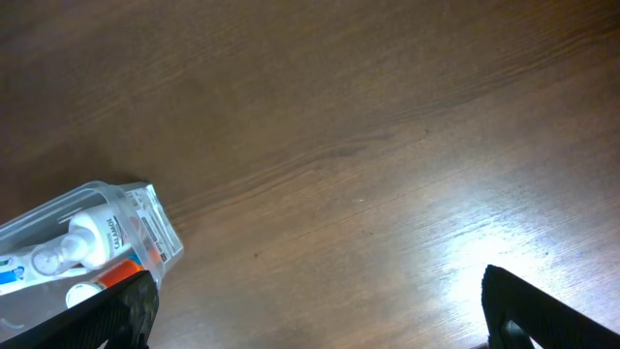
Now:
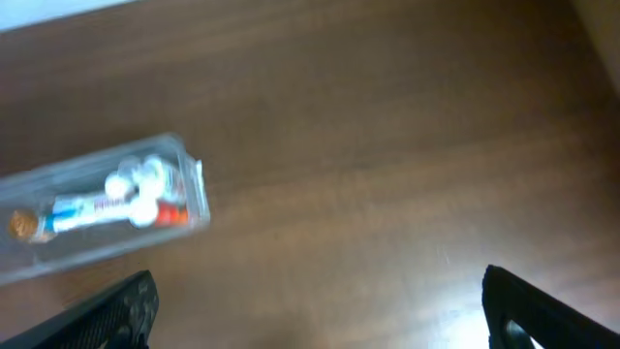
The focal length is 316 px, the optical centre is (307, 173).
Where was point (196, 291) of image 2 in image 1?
[183, 324]
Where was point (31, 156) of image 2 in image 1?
out of view
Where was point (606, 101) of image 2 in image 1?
out of view
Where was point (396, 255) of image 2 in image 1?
[397, 250]
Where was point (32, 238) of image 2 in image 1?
out of view
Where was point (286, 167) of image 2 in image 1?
[248, 170]
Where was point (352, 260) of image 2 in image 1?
[347, 264]
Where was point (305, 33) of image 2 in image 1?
out of view
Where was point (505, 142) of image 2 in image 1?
[525, 87]
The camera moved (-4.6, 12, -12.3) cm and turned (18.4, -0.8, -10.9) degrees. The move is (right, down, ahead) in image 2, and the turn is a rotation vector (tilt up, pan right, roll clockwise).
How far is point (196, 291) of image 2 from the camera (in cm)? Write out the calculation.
In image 1: (183, 324)
Lens distortion: small
With the camera's turn undone = (183, 324) rotated by (-18.4, 0.8, 10.9) degrees = (117, 439)
Shift in y = 439 - 291 = 148 px
Pixels from centre = 439 - 173 = 266 px
Depth = (focal length * move down - pixels from centre * move ahead) / shift = (316 * 12 - 266 * (-12.3)) / 148 = (3792 - (-3271.8)) / 148 = 7063.8 / 148 = 47.7 cm
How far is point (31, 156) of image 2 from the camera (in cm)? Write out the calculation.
In image 1: out of view, so can't triangulate
Depth by eye ≈ 53.5 cm
